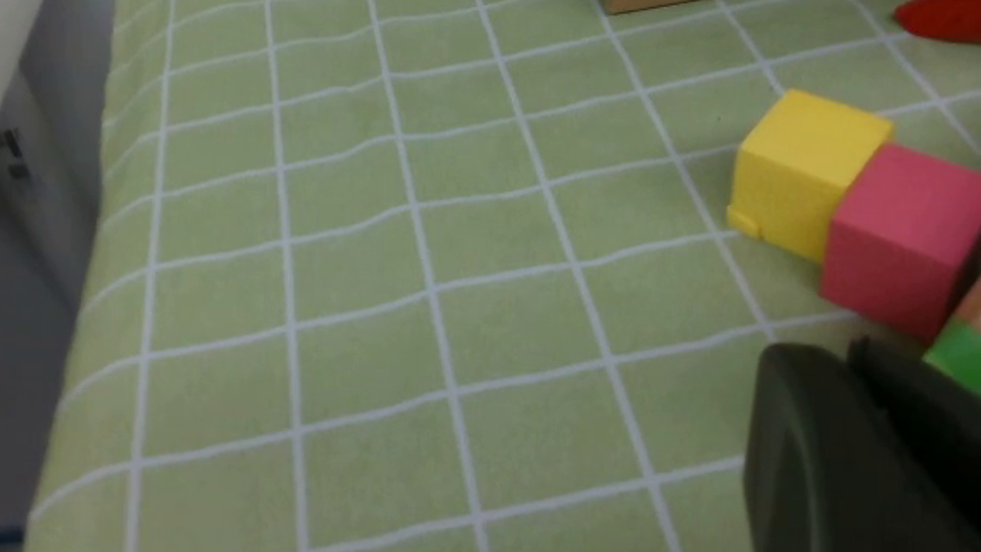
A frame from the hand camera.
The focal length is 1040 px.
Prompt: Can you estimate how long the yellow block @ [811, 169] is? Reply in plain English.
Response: Estimated 2.0 inches.

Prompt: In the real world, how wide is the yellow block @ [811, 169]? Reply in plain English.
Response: Roughly 1.4 inches.

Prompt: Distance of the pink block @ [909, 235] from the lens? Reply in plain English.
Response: Approximately 11.6 inches.

